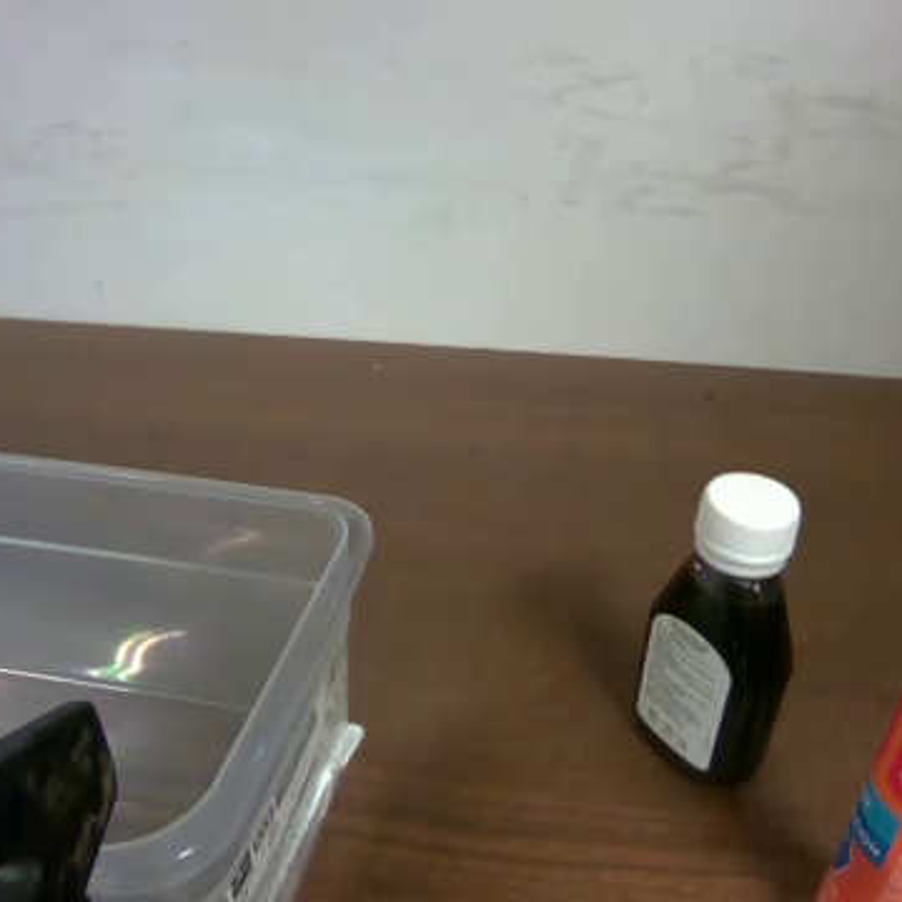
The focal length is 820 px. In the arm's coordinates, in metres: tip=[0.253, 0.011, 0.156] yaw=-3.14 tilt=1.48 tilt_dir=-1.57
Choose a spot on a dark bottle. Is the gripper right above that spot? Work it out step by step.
Dark bottle: pixel (725, 637)
Going straight down, the gripper lands: below the picture
Offset right in the picture ≈ 0.076 m
Offset up in the picture ≈ 0.132 m
Picture right, in the arm's axes = (cos(yaw), sin(yaw)) = (cos(-3.14), sin(-3.14)) = (-1.000, -0.002)
Picture up, in the arm's axes = (-sin(yaw), cos(yaw)) = (0.002, -1.000)
Move = offset right × picture right + offset up × picture up = 0.076 × (-1.000, -0.002) + 0.132 × (0.002, -1.000) = (-0.076, -0.132) m
Goal = tip + move = (0.253, 0.011) + (-0.076, -0.132) = (0.177, -0.121) m
Distance to move = √((-0.076)² + (-0.132)²) = 0.152 m
Lined up (within 0.02 m)? 0.152 ≥ 0.02, so no
